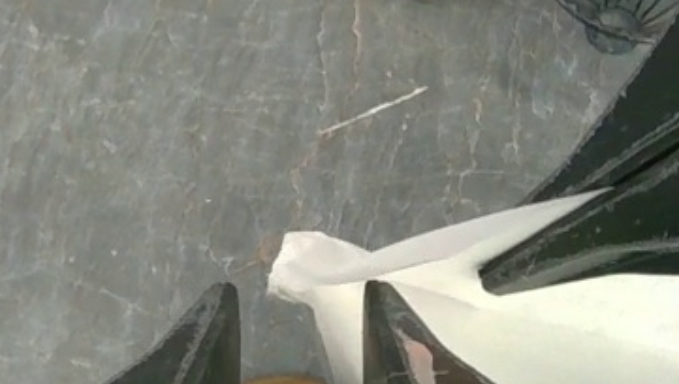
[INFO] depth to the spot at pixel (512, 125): 470 mm
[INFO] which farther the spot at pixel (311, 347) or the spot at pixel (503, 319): the spot at pixel (311, 347)
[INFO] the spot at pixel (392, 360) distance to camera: 104 mm
